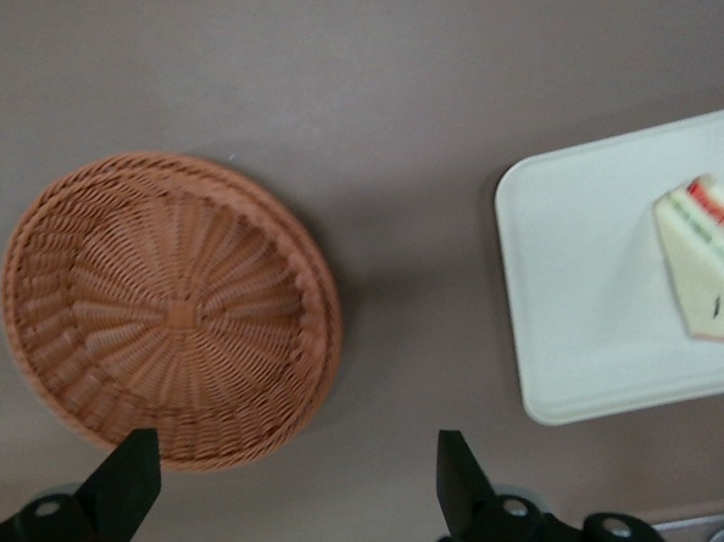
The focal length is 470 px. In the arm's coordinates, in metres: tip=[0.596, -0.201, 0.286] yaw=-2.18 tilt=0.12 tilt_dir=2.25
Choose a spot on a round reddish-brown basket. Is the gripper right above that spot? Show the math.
Round reddish-brown basket: pixel (170, 303)
Spot straight below the gripper: (329, 274)
Gap right in the picture ≈ -0.149 m
Gap up in the picture ≈ -0.040 m
Picture right, in the arm's axes = (cos(yaw), sin(yaw)) = (cos(-2.18), sin(-2.18)) = (-0.572, -0.820)
Picture up, in the arm's axes = (-sin(yaw), cos(yaw)) = (0.820, -0.572)
Move = gap right × picture right + gap up × picture up = -0.149 × (-0.572, -0.820) + (-0.040) × (0.820, -0.572) = (0.052, 0.145) m
Goal = tip + move = (0.596, -0.201) + (0.052, 0.145) = (0.648, -0.056) m
Distance to move = √(0.052² + 0.145²) = 0.154 m
Lined up (within 0.02 m)? 0.154 ≥ 0.02, so no
